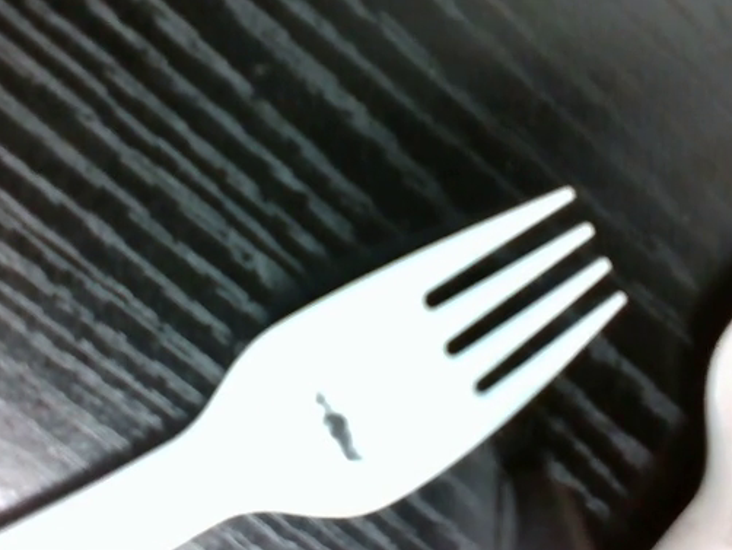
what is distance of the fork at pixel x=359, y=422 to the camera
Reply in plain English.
The depth of the fork at pixel x=359, y=422 is 0.11m.
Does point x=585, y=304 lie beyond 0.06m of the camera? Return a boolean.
True
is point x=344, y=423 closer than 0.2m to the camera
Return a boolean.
True
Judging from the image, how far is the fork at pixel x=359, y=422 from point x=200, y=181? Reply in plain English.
The vector from the fork at pixel x=359, y=422 to point x=200, y=181 has a length of 0.04m.
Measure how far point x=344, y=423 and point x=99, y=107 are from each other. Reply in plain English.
A straight line from point x=344, y=423 to point x=99, y=107 would be 0.05m long.
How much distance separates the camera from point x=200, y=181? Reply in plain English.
The distance between the lens and point x=200, y=181 is 0.11m.
